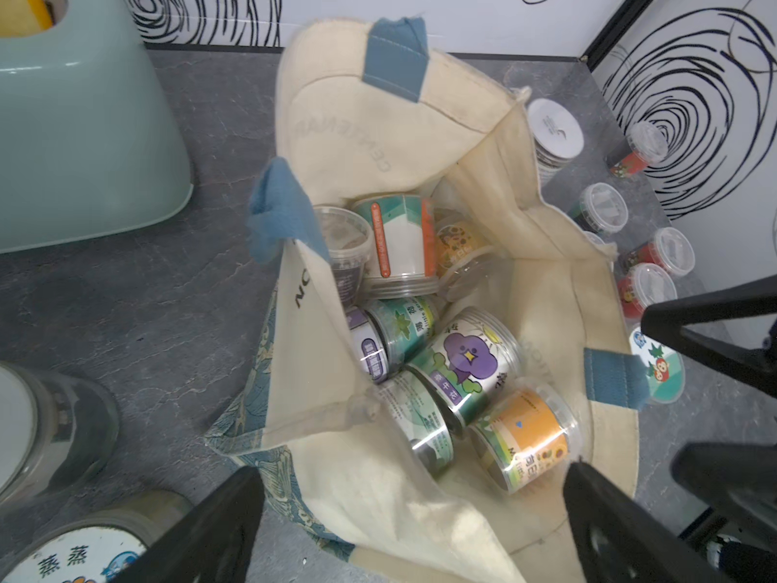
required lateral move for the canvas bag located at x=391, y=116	left
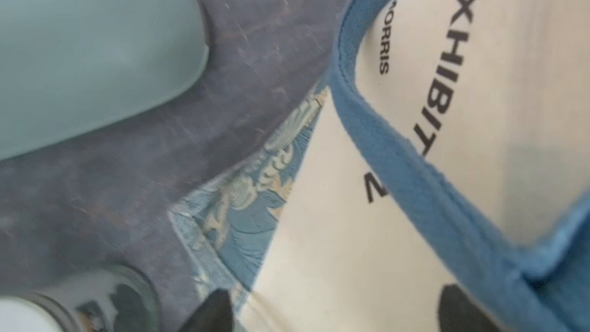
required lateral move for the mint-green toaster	left
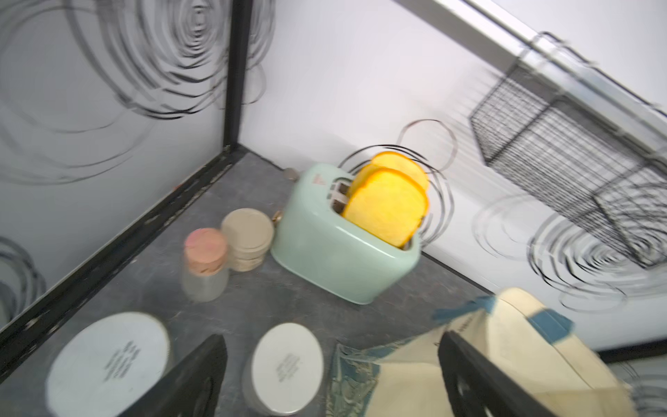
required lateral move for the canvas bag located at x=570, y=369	right
